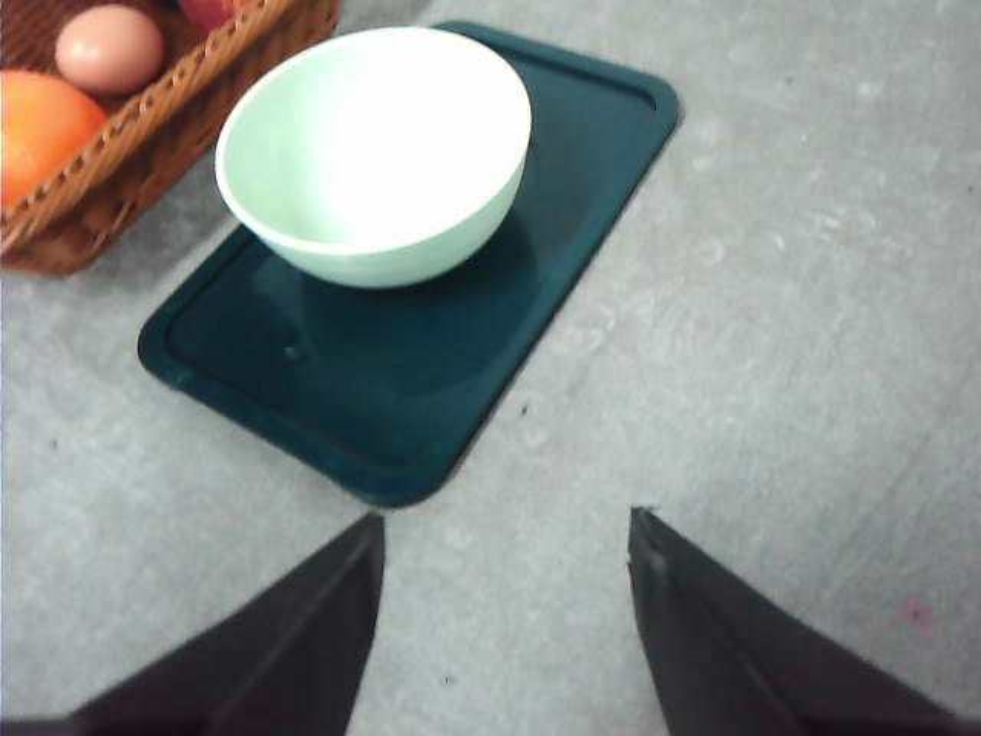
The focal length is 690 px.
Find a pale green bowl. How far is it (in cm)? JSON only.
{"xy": [374, 152], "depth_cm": 34.9}
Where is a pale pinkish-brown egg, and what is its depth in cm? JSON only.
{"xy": [111, 46], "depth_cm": 37.5}
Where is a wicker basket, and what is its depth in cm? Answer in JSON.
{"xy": [201, 91], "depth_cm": 34.7}
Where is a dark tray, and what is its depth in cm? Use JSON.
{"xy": [413, 384], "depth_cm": 29.8}
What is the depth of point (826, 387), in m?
0.287
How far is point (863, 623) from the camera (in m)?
0.242
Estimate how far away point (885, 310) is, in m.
0.302
